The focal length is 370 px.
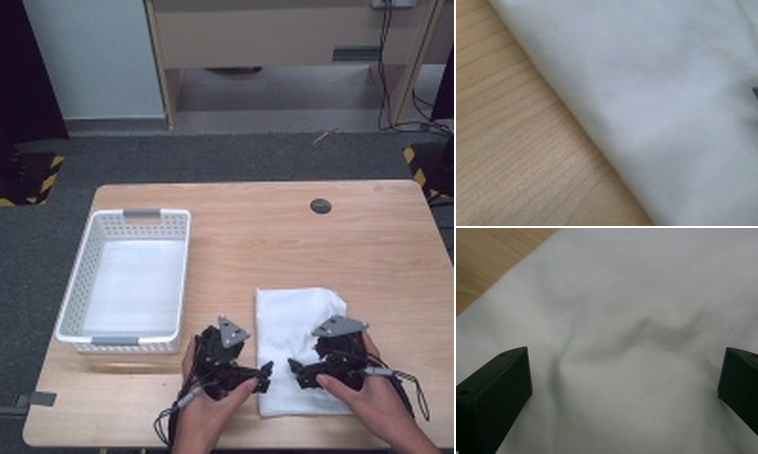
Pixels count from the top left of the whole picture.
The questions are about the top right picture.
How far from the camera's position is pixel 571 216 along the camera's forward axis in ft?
0.431

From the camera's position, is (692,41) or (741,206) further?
(692,41)

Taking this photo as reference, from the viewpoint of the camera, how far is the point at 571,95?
141 mm

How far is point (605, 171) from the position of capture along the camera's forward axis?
0.142 m

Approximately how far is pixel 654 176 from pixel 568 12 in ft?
0.236

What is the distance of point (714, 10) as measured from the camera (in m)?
0.163

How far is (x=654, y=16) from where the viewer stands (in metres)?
0.155

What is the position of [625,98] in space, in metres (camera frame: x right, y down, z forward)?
(0.007, -0.005, 0.139)

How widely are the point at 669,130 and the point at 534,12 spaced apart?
0.070 m

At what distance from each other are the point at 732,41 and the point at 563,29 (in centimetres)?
7.1

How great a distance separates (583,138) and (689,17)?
68 mm

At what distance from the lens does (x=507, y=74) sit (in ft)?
0.502

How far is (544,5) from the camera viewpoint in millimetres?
146

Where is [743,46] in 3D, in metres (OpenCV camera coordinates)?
(0.057, -0.028, 0.160)

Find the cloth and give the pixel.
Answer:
[634, 25]

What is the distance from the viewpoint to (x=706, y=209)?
132 millimetres
